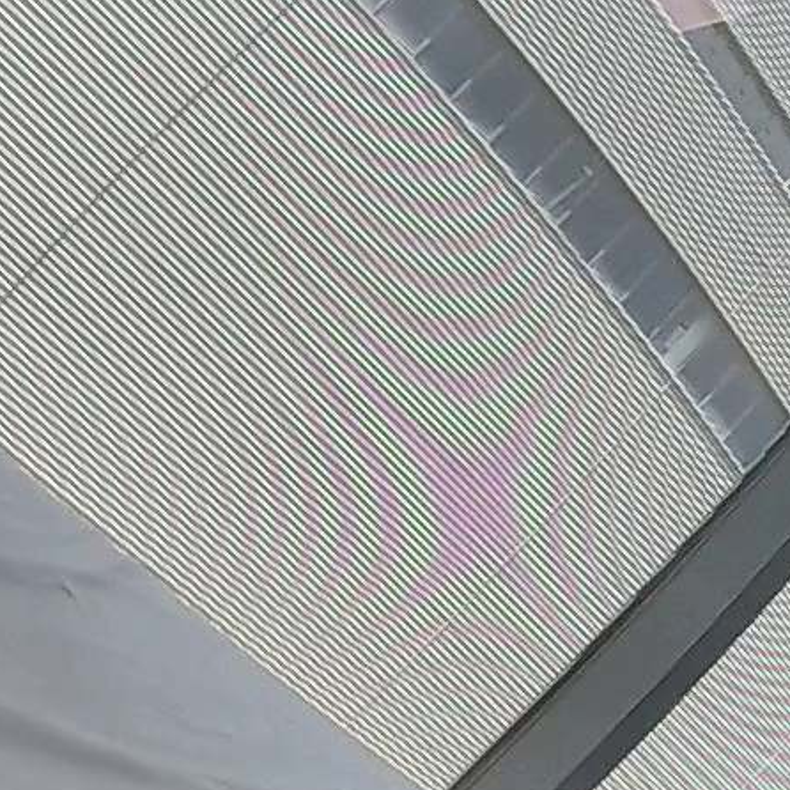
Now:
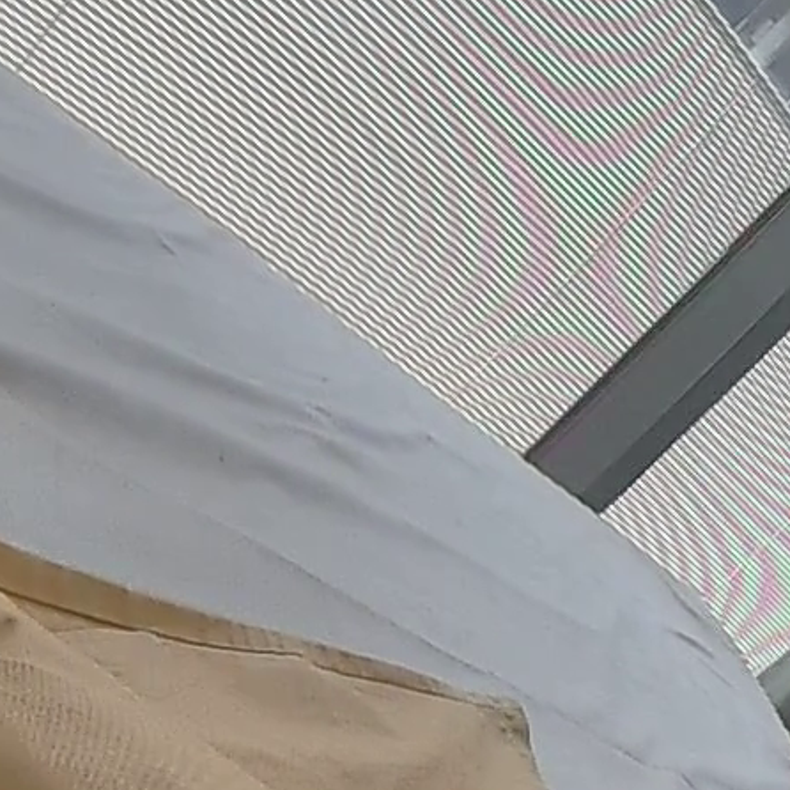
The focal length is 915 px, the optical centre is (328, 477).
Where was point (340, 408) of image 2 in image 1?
[246, 772]
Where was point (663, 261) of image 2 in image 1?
[590, 587]
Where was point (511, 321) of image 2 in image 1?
[433, 652]
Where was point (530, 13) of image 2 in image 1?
[458, 342]
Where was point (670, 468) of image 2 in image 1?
out of view
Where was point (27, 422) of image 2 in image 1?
out of view
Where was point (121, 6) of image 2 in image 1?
[45, 316]
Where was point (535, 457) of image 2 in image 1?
out of view
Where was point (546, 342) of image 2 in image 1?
[470, 673]
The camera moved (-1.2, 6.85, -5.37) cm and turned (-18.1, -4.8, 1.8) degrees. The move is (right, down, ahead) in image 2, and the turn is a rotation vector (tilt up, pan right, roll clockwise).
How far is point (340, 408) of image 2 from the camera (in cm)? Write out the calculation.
Match in image 1: (246, 772)
Lens distortion: too large to triangulate
Depth: about 84.7 cm
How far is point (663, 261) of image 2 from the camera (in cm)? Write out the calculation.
Match in image 1: (590, 587)
Lens distortion: too large to triangulate
Depth: about 141.6 cm
